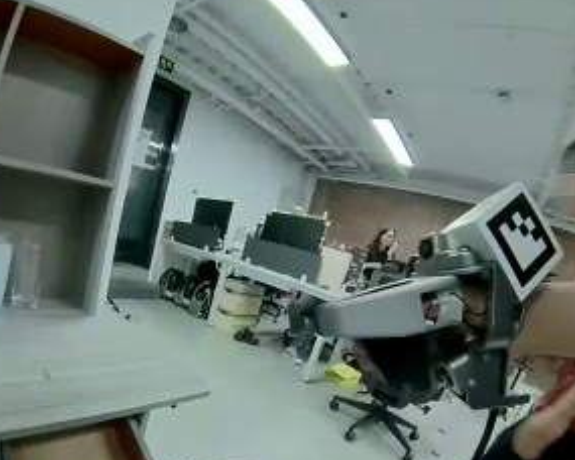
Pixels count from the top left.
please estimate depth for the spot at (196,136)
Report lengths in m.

4.009 m.

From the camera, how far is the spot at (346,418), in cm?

188.5 cm.

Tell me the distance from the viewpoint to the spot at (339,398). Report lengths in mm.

2016 mm.

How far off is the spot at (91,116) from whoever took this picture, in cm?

59.1 cm.

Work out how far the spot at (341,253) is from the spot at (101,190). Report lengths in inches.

85.5 in.

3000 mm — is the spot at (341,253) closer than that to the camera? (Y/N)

Y.

